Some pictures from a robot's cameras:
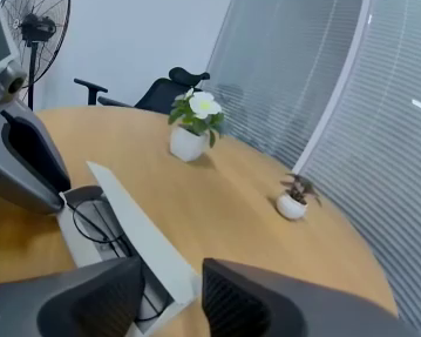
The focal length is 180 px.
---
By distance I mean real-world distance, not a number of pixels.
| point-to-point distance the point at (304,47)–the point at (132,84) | 1258 mm |
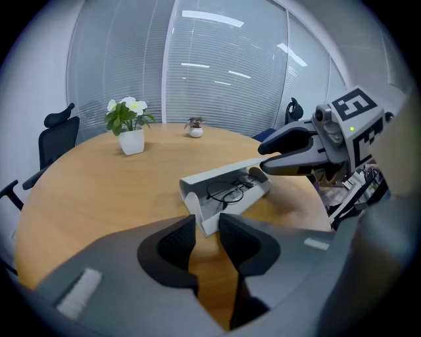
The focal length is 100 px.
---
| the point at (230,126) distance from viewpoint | 872 mm |
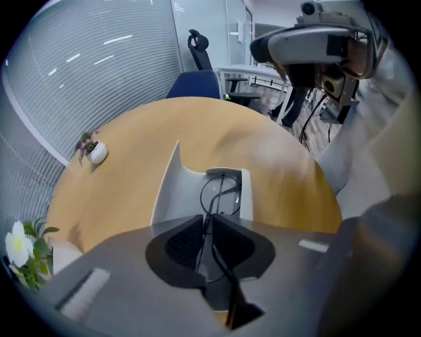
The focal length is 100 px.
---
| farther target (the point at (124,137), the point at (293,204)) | The point at (124,137) |
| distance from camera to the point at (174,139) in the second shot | 385 mm |
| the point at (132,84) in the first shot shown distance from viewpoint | 1301 mm |
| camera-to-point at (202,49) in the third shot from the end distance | 1354 mm |
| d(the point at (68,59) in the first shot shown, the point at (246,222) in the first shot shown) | 1672 mm |
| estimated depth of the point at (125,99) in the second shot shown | 166 mm |
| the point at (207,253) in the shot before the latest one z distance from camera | 86 mm |
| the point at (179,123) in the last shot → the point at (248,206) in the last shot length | 240 mm |
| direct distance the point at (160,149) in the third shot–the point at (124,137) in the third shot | 166 mm |
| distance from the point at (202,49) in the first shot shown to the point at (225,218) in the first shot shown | 1534 mm |
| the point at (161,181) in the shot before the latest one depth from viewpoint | 172 mm |
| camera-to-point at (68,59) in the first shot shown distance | 990 mm |
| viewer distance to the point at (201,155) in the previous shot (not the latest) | 285 mm |
